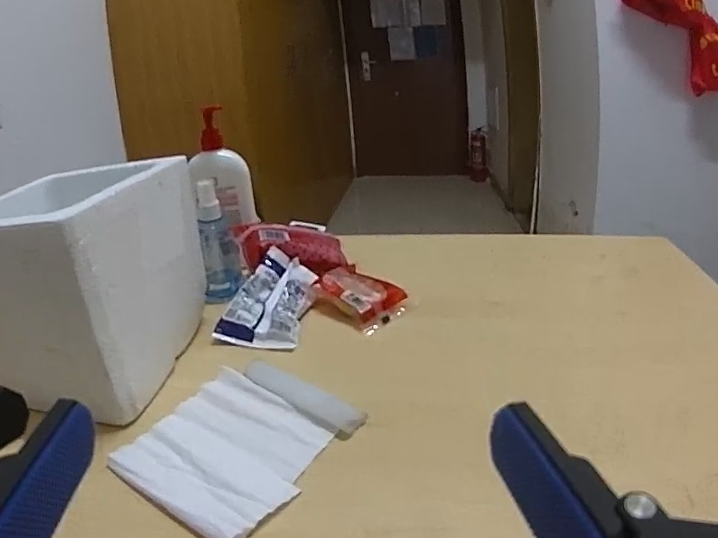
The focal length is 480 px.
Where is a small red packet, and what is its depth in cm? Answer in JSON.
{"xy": [369, 301], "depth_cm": 42.8}
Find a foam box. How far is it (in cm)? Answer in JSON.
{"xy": [71, 280], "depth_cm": 27.5}
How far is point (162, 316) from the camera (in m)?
0.372
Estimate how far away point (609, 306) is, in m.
0.393
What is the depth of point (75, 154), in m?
1.608
